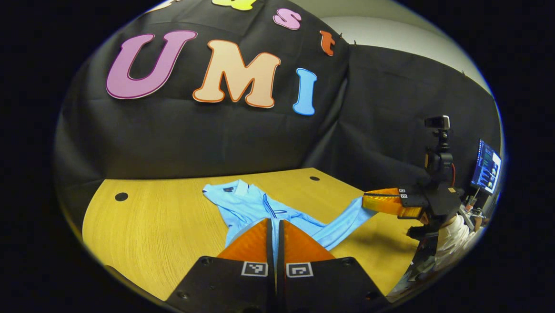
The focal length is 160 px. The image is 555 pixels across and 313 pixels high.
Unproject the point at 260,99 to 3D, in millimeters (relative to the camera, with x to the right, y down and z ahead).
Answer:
(-70, -264, 586)

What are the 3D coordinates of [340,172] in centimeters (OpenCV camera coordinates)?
(44.4, 12.7, 100.7)

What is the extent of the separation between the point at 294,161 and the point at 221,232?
0.581m

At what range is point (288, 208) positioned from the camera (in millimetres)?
414

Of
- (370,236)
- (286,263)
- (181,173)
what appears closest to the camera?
(286,263)

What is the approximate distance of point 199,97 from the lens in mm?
443

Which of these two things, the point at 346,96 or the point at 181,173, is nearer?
the point at 181,173

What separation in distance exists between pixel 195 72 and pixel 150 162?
39.5 cm

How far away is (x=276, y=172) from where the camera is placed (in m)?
0.725

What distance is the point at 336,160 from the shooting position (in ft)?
3.341

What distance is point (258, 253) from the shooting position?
0.081 metres

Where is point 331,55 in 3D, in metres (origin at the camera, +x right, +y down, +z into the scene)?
(0.336, -0.716, 0.709)

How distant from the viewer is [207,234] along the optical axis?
0.897 ft

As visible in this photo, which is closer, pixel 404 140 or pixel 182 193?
pixel 182 193

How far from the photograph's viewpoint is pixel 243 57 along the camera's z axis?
47.2cm

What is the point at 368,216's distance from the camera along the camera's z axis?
19.3 centimetres

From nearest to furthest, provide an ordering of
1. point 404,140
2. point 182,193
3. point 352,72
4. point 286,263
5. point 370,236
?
point 286,263, point 370,236, point 182,193, point 404,140, point 352,72

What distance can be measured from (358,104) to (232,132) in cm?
78.0

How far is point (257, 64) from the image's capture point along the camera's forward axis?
515mm

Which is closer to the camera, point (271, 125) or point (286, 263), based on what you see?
point (286, 263)

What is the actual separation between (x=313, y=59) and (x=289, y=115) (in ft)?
1.327

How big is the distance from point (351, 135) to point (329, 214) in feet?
2.239

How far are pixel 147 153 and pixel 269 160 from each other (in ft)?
1.743
